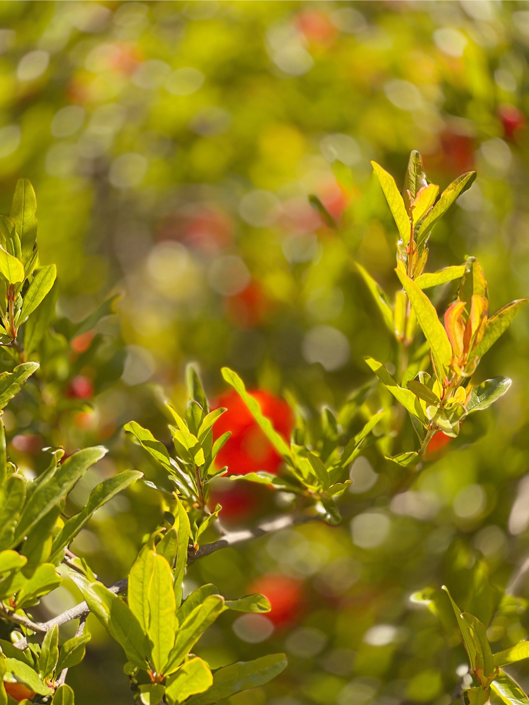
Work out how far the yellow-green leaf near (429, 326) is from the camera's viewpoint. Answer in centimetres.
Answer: 31 centimetres
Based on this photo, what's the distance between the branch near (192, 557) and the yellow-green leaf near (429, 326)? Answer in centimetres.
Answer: 15 centimetres
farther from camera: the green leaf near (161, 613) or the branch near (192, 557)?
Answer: the branch
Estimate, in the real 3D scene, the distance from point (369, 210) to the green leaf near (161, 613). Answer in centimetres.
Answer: 30 centimetres
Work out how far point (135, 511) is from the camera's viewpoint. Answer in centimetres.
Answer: 49 centimetres
